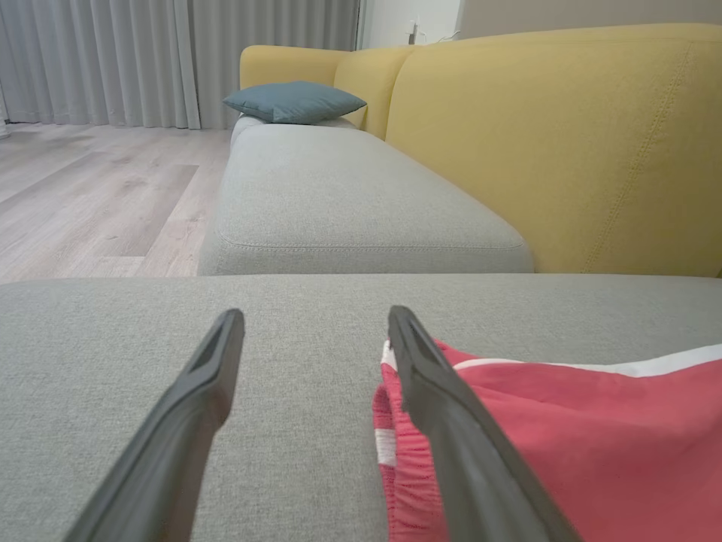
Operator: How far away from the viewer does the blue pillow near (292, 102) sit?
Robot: About 151.3 centimeters from the camera.
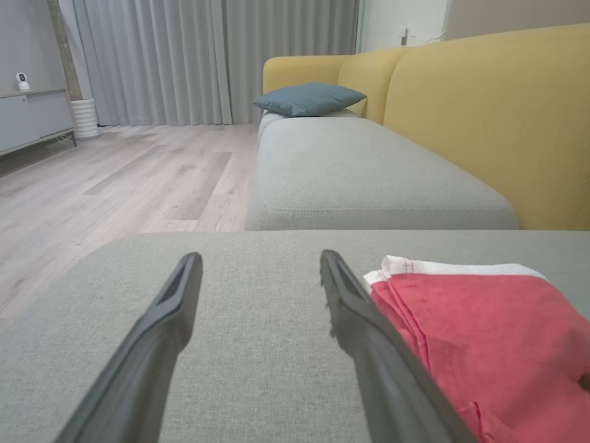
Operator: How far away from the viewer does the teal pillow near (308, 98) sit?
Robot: About 163.9 centimeters from the camera.
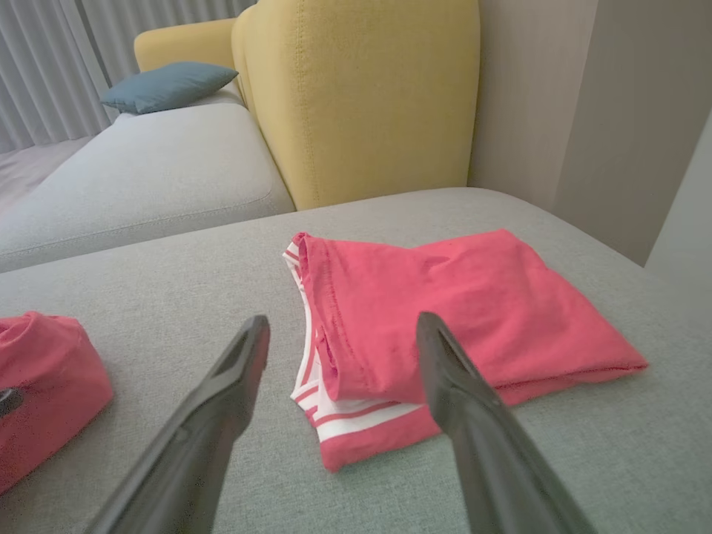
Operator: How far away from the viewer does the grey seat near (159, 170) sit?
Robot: About 71.4 centimeters from the camera.
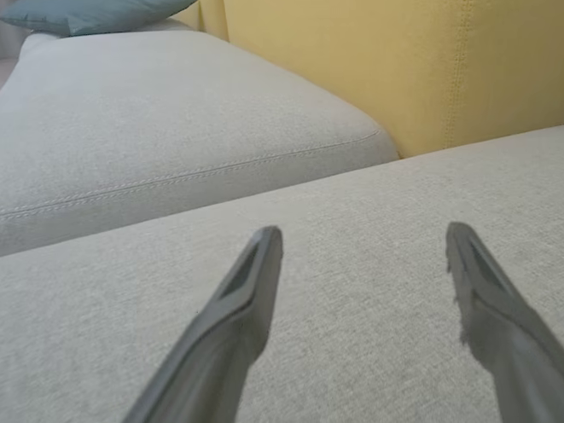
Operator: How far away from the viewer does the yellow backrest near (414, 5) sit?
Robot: About 54.5 centimeters from the camera.
